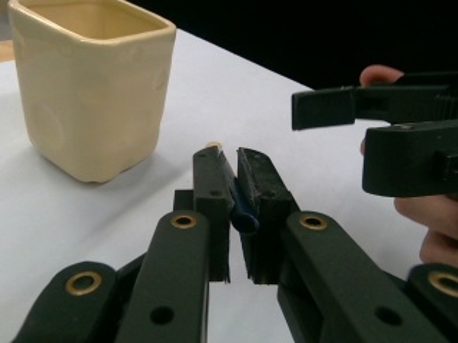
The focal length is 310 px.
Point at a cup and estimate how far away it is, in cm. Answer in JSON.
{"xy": [95, 45], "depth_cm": 16.3}
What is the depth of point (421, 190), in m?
0.115
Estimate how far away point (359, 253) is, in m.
0.064
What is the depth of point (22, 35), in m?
0.185
